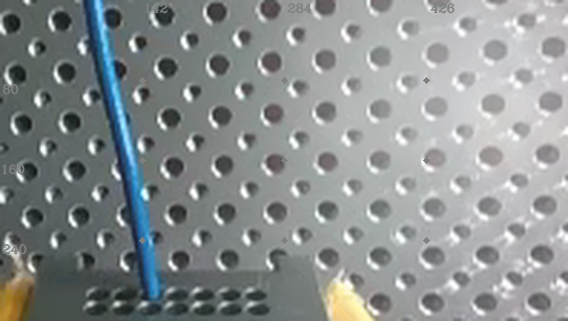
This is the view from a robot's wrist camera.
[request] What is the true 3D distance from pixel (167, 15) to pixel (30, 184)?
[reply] The distance is about 3.5 in.
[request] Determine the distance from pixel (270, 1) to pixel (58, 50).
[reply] About 3.3 in, straight-line.
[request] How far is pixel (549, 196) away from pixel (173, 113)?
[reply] ~5.8 in
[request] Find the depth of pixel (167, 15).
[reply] Estimated at 12.9 in.
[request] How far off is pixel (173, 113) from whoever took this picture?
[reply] Looks like 13.3 in.
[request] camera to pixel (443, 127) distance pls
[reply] Pixel (443, 127) sits about 13.3 in away.
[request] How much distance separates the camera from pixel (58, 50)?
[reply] That's 12.9 in.
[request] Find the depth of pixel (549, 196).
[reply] The camera is 13.7 in from pixel (549, 196).
